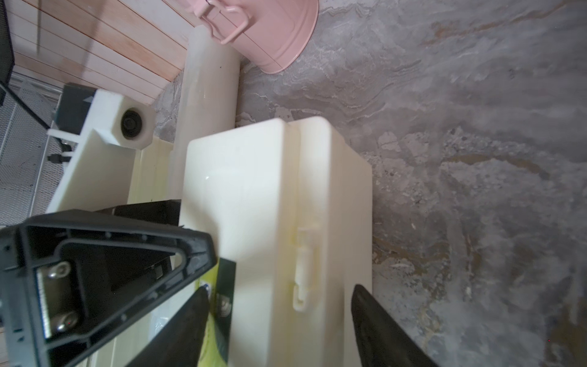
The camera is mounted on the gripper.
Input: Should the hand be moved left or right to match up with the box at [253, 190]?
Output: left
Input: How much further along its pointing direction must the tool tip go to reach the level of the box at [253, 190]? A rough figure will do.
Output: approximately 2 cm
